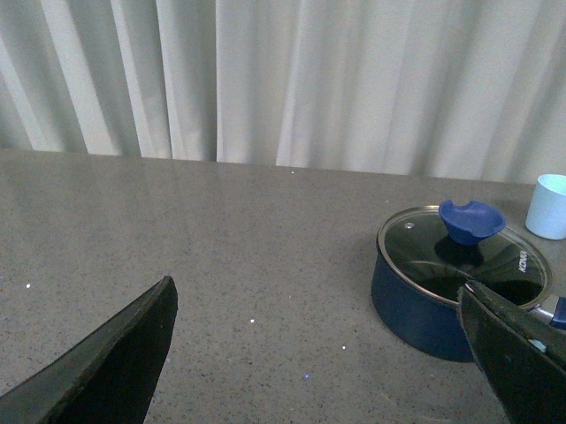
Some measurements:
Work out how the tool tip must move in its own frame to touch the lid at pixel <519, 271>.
9.1 inches right, 6.1 inches down, 7.9 inches forward

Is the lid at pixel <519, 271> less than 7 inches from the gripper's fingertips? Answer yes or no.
No

